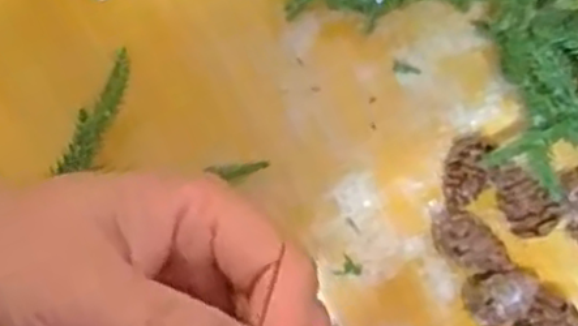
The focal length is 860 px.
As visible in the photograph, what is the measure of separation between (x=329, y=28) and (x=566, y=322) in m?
0.172

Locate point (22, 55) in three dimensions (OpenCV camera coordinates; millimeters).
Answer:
(-128, -52, 404)

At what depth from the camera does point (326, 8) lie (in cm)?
42.4

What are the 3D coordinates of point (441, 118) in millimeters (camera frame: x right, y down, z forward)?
(73, -22, 422)

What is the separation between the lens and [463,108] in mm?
425

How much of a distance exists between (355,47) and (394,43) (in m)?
0.020

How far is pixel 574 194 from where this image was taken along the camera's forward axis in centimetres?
40.2

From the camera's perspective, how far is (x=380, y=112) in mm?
418

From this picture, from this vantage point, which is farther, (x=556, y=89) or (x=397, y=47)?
(x=397, y=47)

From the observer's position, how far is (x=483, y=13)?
436mm

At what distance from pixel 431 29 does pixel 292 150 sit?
9.6 centimetres

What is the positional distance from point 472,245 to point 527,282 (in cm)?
3.0

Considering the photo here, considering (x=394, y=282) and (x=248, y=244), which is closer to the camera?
(x=248, y=244)

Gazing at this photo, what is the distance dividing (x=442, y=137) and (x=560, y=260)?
77 mm

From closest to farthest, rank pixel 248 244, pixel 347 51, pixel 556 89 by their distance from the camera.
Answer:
pixel 248 244 → pixel 556 89 → pixel 347 51

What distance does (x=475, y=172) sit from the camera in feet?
1.305

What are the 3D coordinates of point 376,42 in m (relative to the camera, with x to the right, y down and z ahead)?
(0.043, -0.059, 0.426)

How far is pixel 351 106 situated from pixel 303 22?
0.048m

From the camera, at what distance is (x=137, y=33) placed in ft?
1.354

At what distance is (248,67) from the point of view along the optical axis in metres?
0.415

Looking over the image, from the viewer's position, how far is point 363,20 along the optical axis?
0.425m

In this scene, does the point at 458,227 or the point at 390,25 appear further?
the point at 390,25

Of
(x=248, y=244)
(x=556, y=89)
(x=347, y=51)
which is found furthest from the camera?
(x=347, y=51)
